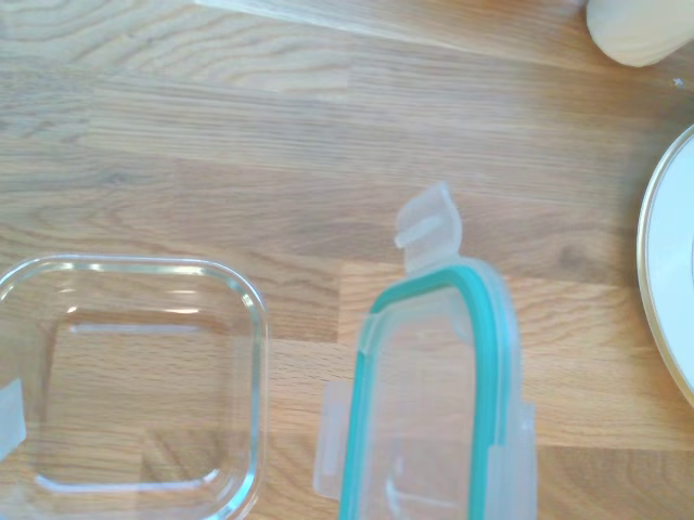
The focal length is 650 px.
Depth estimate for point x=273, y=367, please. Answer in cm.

approximately 36.5 centimeters

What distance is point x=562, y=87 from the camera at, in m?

approximately 0.454 meters

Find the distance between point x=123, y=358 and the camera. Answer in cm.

approximately 34.8 centimeters

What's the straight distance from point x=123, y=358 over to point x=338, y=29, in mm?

approximately 243 millimeters

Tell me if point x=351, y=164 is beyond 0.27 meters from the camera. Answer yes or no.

yes

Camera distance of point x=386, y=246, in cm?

approximately 39.7 centimeters

